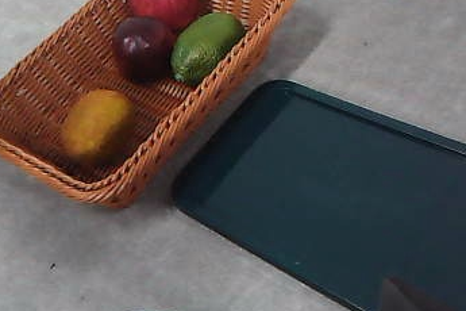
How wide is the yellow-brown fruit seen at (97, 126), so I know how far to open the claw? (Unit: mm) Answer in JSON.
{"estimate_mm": 55}
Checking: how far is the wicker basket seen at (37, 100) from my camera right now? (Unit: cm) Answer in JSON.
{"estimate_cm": 58.8}
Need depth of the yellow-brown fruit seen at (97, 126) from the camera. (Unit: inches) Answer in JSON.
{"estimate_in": 20.1}
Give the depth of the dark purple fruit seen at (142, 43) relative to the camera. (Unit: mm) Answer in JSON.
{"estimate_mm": 552}
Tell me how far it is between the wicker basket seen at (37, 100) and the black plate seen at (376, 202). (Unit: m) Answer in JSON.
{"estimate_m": 0.320}
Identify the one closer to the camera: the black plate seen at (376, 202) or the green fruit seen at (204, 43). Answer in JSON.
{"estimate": "black plate"}
